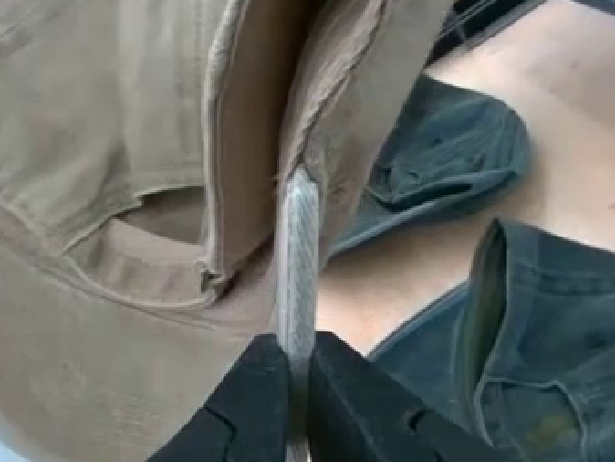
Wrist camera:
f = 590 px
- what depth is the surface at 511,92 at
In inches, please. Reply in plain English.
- The estimated depth of the surface at 511,92 from the camera is 23in.
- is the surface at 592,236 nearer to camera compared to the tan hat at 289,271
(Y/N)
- N
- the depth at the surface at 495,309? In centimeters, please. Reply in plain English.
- Along the camera's viewing axis, the surface at 495,309 is 37cm out.
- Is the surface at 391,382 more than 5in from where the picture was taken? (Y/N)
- N
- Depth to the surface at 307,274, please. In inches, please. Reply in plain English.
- The surface at 307,274 sits 4in from the camera.
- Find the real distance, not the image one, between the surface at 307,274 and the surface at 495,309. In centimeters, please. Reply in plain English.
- A string stretched from the surface at 307,274 to the surface at 495,309 would measure 30cm.
